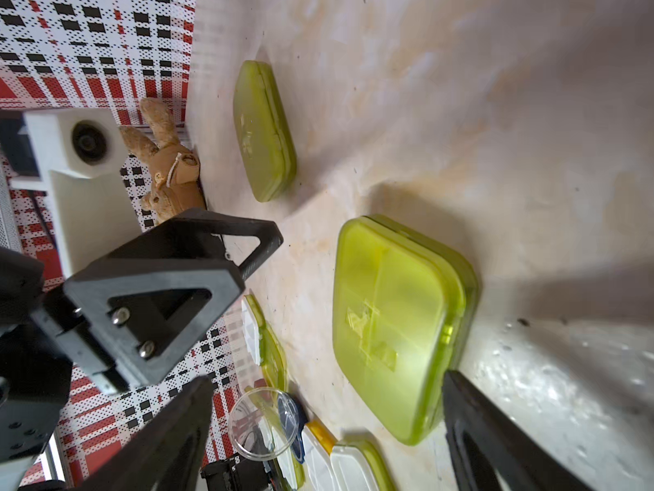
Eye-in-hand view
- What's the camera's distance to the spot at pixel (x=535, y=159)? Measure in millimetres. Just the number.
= 86
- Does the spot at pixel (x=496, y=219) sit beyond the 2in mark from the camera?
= yes
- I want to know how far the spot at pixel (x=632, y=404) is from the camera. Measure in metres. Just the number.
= 0.078
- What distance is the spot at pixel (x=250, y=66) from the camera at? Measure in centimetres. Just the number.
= 21.8
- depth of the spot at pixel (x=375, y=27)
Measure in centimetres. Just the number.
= 12.8
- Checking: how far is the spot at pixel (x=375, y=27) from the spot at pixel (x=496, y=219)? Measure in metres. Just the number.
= 0.099
